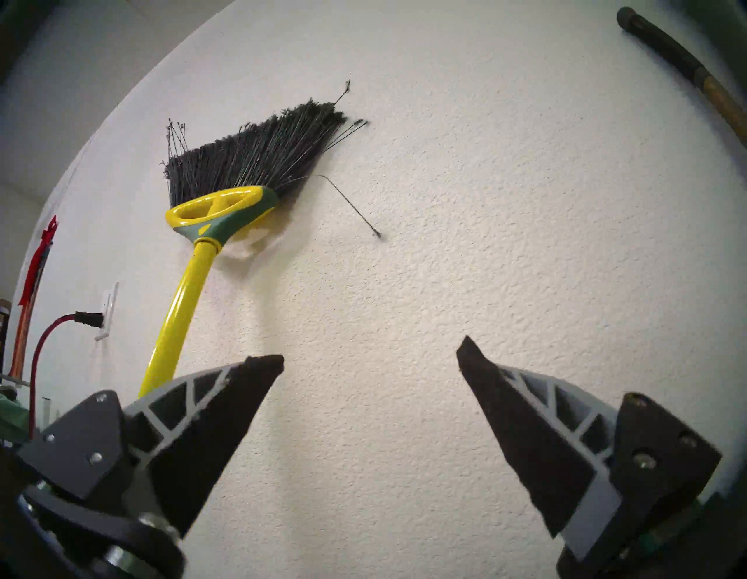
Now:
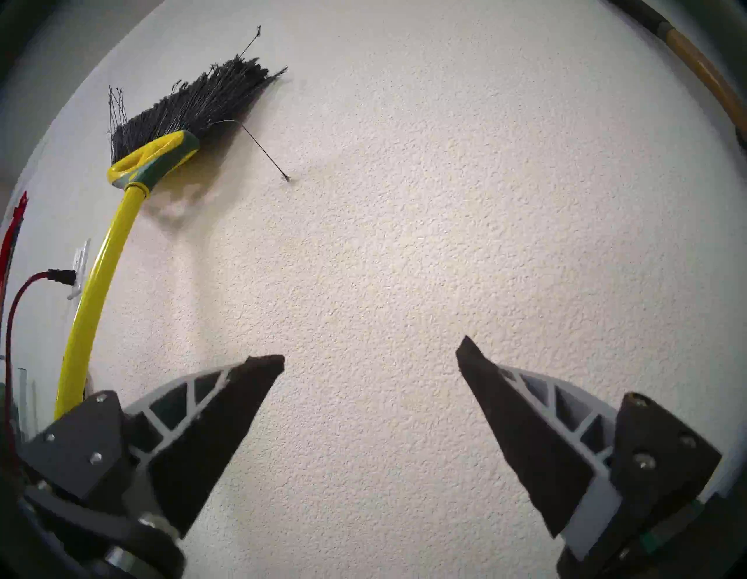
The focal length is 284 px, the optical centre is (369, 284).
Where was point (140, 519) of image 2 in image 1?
on the gripper
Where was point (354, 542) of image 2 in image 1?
out of view
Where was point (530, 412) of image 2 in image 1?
on the gripper
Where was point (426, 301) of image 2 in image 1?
hidden
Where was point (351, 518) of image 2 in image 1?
out of view
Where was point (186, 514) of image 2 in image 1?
on the gripper
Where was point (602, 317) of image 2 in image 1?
hidden
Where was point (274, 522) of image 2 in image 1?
out of view
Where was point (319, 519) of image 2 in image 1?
out of view
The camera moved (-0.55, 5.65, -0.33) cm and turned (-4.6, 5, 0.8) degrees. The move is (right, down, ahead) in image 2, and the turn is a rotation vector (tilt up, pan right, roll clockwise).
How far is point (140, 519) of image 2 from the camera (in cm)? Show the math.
Match in image 1: it moves with the camera, so can't triangulate
Estimated depth ≈ 4.2 cm
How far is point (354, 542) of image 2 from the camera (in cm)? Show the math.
Match in image 1: out of view, so can't triangulate
Estimated depth ≈ 19.8 cm
